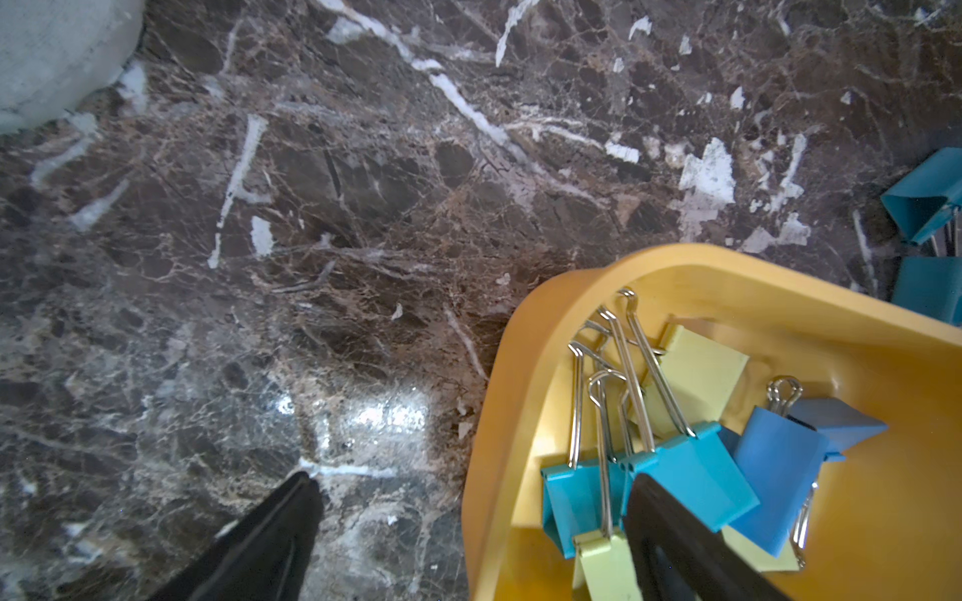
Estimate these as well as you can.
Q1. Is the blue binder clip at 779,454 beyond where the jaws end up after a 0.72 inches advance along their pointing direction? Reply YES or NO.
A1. YES

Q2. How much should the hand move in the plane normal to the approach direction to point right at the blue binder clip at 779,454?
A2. The gripper should go 5.0 inches to the right and 1.1 inches down.

